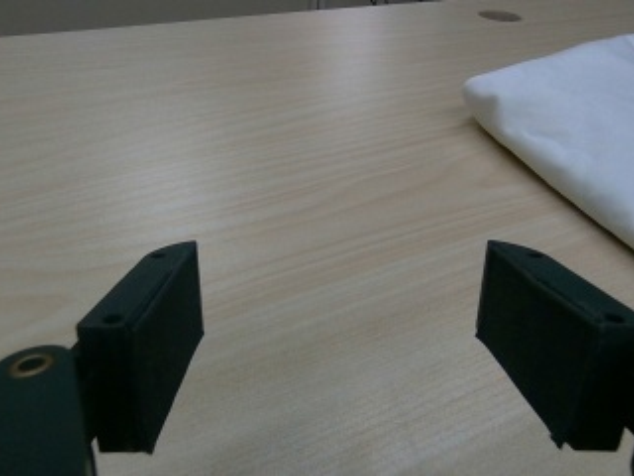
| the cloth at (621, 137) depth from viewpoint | 21.8 cm |
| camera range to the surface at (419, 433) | 12.6 cm |
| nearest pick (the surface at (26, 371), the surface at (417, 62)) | The surface at (26, 371) |
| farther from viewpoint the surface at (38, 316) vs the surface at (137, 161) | The surface at (137, 161) |
